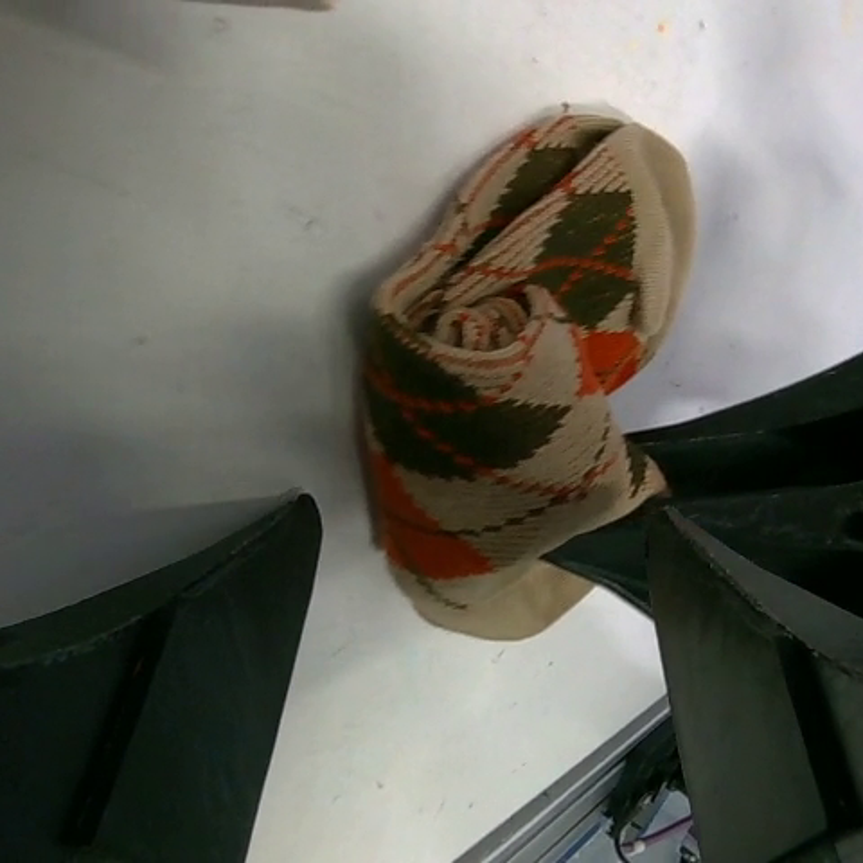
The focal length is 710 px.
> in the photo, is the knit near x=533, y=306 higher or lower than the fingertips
higher
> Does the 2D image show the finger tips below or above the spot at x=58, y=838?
above
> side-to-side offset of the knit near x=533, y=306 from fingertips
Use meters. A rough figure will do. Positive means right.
+0.01
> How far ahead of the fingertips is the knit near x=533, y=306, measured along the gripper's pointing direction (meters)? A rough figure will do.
0.03
